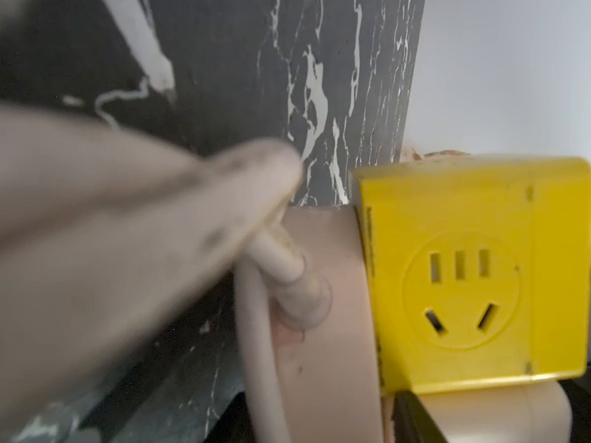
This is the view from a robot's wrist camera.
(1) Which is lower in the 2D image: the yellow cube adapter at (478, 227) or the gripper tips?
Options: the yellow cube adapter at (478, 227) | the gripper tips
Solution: the gripper tips
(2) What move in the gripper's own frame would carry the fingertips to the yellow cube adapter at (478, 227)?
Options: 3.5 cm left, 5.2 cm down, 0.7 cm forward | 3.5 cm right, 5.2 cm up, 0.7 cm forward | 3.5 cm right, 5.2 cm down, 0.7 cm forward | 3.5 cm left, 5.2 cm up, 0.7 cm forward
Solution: 3.5 cm right, 5.2 cm up, 0.7 cm forward
